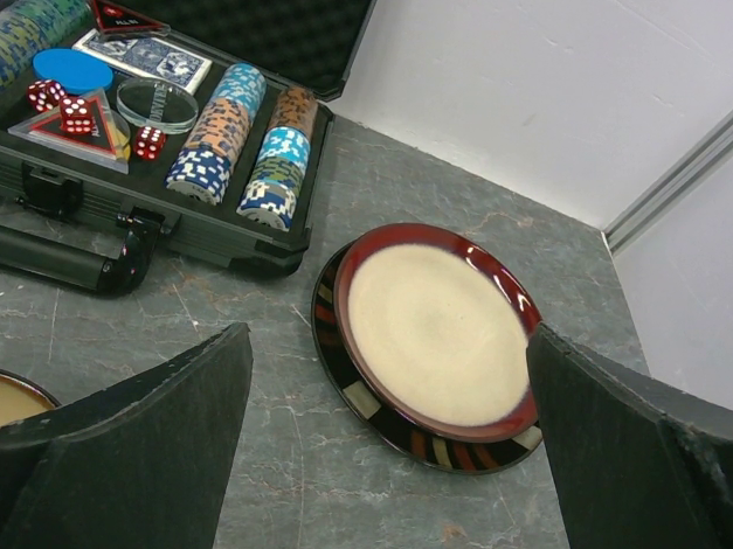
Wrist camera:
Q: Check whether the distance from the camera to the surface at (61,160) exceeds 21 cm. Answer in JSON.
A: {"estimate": true}
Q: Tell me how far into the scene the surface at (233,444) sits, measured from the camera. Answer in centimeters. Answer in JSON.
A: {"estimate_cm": 13}
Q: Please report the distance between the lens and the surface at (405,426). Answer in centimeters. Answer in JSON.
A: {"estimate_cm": 35}
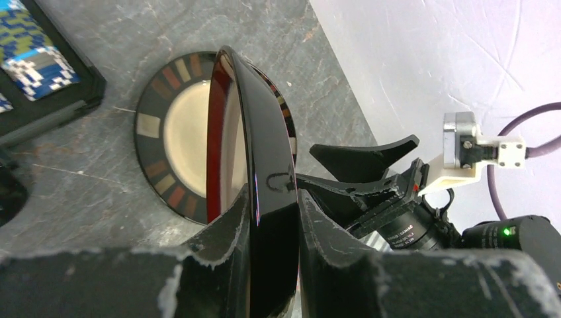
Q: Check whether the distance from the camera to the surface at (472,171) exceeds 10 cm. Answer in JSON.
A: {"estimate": true}
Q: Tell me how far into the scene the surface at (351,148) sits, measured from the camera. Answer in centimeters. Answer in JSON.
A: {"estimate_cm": 34}
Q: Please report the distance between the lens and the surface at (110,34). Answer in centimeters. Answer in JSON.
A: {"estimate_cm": 31}
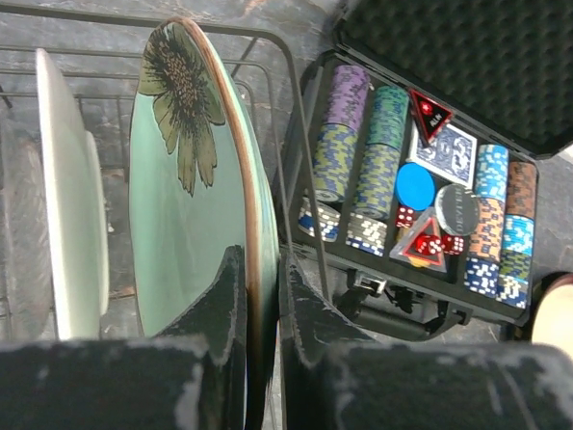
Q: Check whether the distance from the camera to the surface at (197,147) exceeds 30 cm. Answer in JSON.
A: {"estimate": false}
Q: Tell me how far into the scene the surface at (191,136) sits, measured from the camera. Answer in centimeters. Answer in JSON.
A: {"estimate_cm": 17}
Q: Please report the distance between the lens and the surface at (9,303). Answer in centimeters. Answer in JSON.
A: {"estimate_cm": 32}
